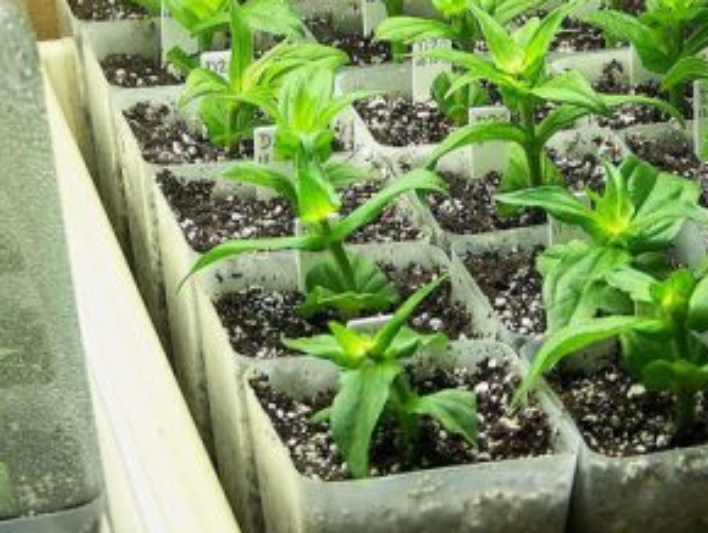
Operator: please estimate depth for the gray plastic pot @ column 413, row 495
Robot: Around 725 millimeters
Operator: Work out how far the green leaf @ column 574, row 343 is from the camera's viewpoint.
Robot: Around 754 millimeters
